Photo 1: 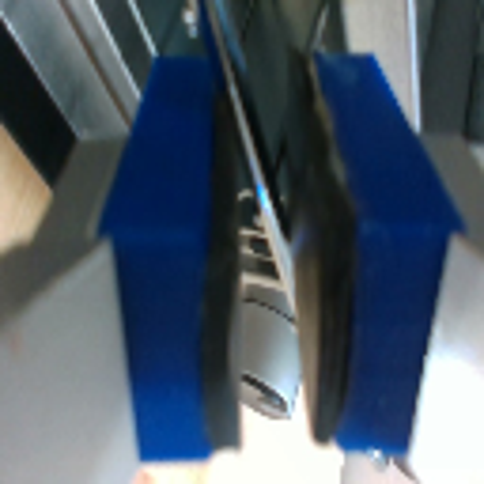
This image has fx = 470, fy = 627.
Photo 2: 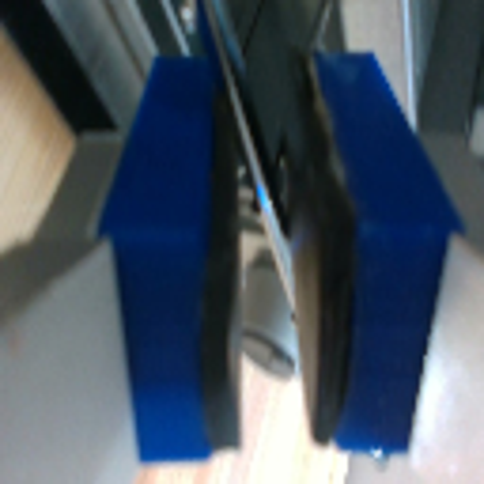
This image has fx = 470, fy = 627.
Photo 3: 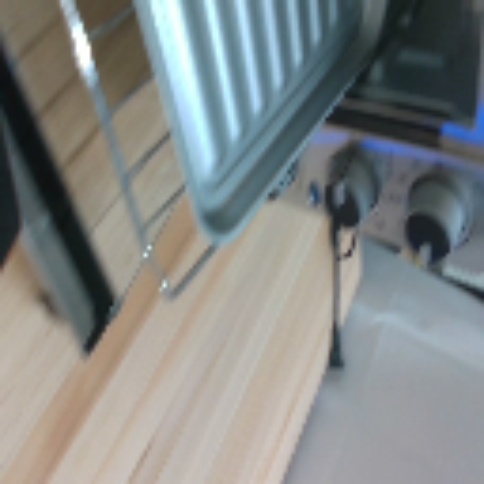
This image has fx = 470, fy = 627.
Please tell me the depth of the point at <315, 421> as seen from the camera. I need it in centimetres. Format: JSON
{"value_cm": 72.8}
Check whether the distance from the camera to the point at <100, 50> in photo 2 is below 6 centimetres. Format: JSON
{"value": false}
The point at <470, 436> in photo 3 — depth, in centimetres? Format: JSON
{"value_cm": 67.8}
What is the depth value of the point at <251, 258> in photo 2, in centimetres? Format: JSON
{"value_cm": 18.4}
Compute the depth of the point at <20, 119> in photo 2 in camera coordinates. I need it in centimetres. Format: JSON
{"value_cm": 14.0}
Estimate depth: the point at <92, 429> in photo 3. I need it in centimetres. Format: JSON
{"value_cm": 33.3}
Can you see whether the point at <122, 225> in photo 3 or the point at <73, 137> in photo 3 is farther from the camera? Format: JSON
{"value": "point at <122, 225> in photo 3"}
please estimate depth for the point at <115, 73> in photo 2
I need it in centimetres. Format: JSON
{"value_cm": 14.9}
